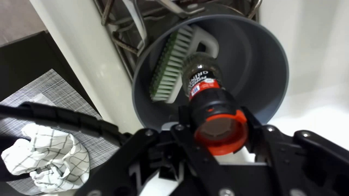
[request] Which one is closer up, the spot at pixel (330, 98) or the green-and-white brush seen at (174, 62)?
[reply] green-and-white brush seen at (174, 62)
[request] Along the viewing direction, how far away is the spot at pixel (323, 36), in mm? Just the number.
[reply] 326
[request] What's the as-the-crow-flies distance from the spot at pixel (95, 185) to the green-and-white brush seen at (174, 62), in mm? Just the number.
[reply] 186
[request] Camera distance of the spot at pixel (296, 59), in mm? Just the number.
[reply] 346
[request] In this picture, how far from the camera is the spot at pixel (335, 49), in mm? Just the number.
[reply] 340
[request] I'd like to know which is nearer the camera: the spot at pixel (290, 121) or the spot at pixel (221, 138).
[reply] spot at pixel (221, 138)
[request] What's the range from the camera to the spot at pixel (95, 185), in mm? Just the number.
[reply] 82
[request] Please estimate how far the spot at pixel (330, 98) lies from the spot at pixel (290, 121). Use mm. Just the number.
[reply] 85
